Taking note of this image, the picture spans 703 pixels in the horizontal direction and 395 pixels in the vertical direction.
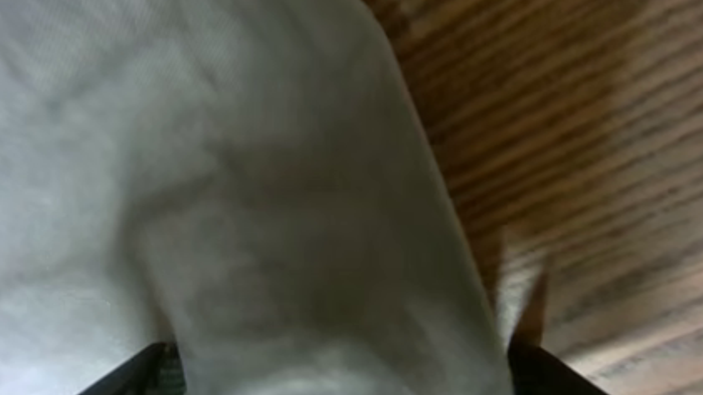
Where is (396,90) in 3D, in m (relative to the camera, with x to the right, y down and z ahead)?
(0.006, -0.015, 0.075)

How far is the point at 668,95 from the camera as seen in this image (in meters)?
0.074

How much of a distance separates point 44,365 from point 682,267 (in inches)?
4.39

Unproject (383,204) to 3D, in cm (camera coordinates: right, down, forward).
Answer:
(0.5, 0.1, 8.2)

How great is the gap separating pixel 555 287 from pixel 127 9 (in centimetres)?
7.8

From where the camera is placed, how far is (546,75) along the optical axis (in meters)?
0.074

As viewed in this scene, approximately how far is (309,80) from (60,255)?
5.2 centimetres

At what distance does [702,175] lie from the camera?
0.258 ft

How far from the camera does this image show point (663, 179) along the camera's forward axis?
79 mm

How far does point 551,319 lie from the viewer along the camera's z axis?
0.307 ft

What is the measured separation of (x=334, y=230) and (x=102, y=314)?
0.145ft

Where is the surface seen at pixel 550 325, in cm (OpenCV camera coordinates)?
(3.4, 2.2, 9.4)

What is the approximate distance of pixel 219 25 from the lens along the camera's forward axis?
73mm

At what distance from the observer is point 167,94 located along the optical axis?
3.06 inches

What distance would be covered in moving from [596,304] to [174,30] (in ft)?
0.259

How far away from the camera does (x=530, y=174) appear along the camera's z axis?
81 millimetres

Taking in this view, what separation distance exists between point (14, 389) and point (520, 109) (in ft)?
0.343

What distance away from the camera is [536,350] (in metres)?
0.089
